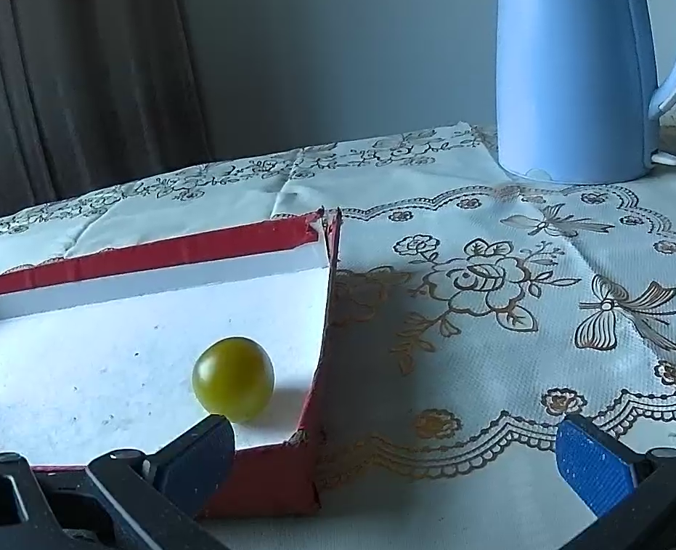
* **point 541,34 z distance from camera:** 39.1 cm.
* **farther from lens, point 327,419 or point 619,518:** Point 327,419.
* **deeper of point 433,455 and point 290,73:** Point 290,73.
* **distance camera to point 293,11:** 114.5 cm.
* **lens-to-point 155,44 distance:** 122.9 cm.
